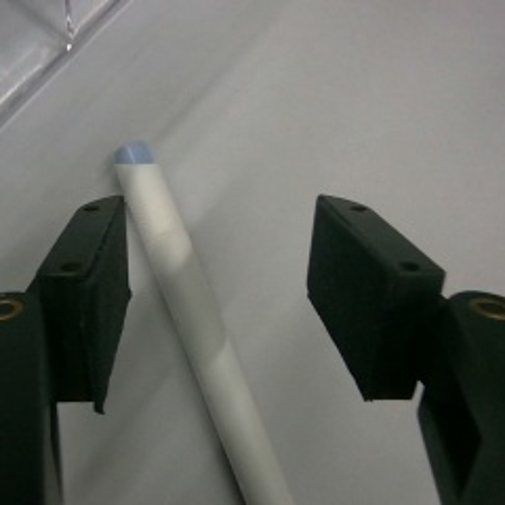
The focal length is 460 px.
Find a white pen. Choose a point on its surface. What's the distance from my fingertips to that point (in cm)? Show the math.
Where the fingertips would meet: at (209, 232), depth ~ 10.8 cm
White pen: at (196, 316), depth ~ 12.6 cm
Forward = object depth - fingertip depth = 12.6 - 10.8 = 1.8 cm
Right of the fingertips ~ -0.3 cm
Down from the fingertips ~ 2.2 cm
Distance = sqrt(forward**2 + right**2 + down**2) = sqrt(1.8**2 + (-0.3)**2 + 2.2**2) = 2.9 cm
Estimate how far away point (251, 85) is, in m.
0.152
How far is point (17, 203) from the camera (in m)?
0.134
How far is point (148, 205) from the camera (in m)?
0.128
